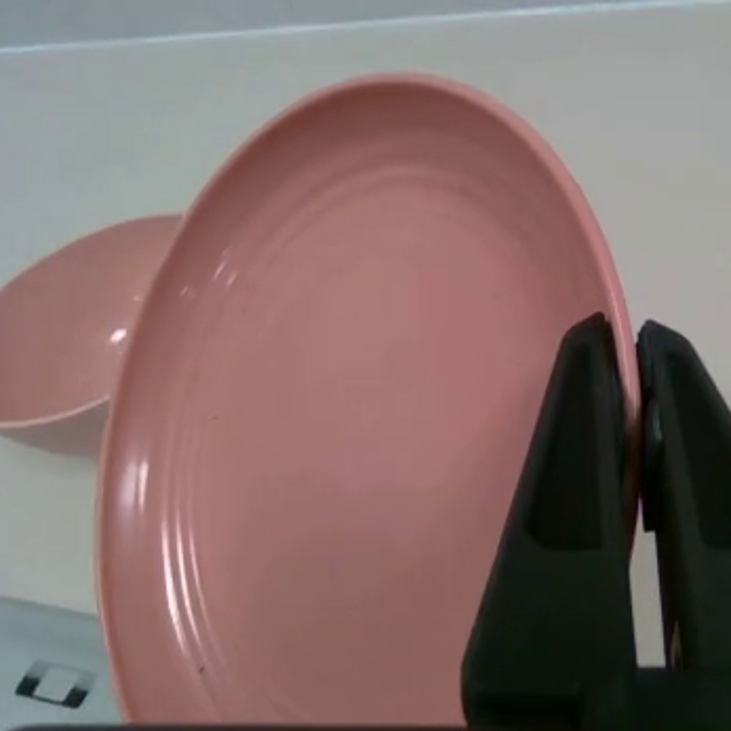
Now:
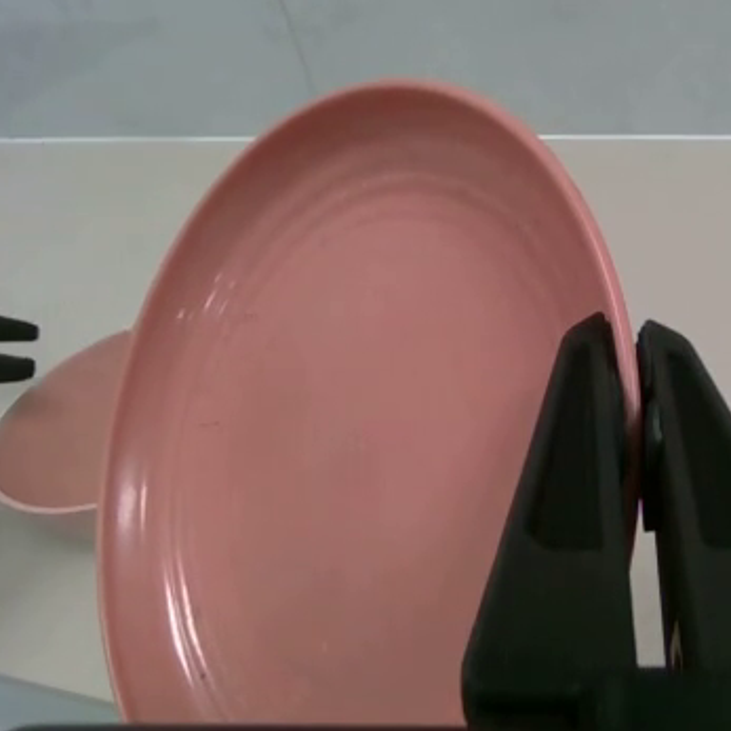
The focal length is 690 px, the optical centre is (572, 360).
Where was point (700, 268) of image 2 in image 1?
[708, 141]
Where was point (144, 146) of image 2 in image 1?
[107, 50]
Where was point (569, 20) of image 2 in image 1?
out of view
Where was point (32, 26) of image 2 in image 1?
out of view
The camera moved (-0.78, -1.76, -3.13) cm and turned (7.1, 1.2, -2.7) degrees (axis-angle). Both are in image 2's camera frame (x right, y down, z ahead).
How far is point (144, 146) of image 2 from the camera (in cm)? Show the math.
In image 1: (107, 50)
Lens distortion: small
Without the rotation = (107, 50) rotated by (-7.1, -1.2, 2.7) degrees = (121, 124)
Disparity in x = 121 - 144 = -23 px
Pixels from centre = 121 - 572 = -451 px
Depth = (focal length · move right - pixels from centre · move ahead) / disparity = (690 · (-0.78) - (-451) · (-3.13)) / (-23) = (-538.2 - 1411.63) / (-23) = -1949.83 / (-23) = 84.8 cm
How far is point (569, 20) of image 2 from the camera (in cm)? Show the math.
In image 1: out of view, so can't triangulate
Depth by eye ≈ 61.8 cm
